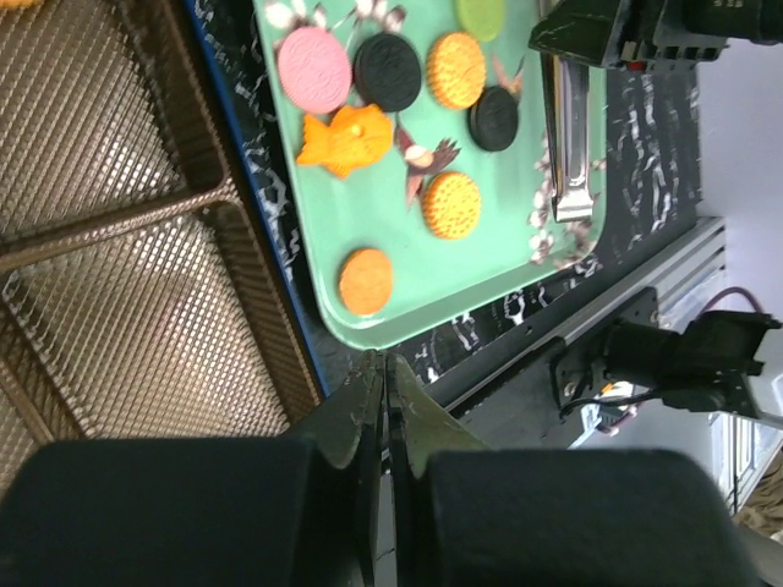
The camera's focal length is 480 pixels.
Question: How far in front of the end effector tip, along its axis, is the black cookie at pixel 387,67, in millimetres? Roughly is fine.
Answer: 207 millimetres

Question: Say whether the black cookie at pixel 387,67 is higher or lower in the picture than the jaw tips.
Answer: Higher

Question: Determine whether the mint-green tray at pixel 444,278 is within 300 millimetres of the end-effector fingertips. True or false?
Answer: True

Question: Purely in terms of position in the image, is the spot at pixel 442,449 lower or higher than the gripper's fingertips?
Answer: Lower

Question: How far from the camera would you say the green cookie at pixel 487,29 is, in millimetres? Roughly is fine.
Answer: 330 millimetres

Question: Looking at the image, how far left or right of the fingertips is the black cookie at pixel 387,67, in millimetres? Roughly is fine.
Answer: Left by 3 millimetres

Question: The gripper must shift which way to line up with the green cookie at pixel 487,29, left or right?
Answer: Right

